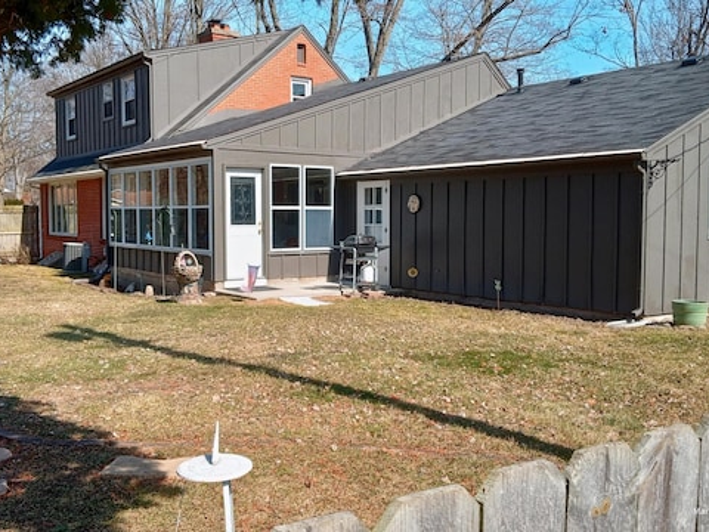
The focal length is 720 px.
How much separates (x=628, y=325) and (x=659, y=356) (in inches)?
86.7

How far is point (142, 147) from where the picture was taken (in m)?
16.9

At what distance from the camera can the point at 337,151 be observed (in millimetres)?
15155

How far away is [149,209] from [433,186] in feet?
22.1

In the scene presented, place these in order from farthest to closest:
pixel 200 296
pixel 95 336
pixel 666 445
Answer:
pixel 200 296 → pixel 95 336 → pixel 666 445

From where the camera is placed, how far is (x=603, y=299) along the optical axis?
34.8 feet

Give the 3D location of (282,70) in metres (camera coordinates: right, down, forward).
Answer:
(-2.01, -5.46, 20.07)

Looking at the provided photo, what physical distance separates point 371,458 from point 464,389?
1952 mm

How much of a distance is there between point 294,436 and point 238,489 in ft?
3.24

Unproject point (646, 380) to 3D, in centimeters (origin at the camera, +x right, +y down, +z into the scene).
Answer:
(264, 104, 667)

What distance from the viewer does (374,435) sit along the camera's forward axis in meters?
5.04

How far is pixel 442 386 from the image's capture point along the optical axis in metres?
6.39

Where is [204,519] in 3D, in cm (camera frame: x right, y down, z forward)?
(-77, 130, 366)

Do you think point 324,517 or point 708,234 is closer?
point 324,517

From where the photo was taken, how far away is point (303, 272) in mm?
14750

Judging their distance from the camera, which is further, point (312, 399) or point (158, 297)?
point (158, 297)

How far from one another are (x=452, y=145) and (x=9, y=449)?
11001 millimetres

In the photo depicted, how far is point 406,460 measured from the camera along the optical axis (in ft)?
14.9

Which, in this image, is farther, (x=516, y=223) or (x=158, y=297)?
(x=158, y=297)

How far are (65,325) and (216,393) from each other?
4.93 meters

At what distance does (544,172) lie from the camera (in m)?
11.4

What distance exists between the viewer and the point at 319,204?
1494 centimetres

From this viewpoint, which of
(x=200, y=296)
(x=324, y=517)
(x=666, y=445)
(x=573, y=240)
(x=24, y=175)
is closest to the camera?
(x=324, y=517)
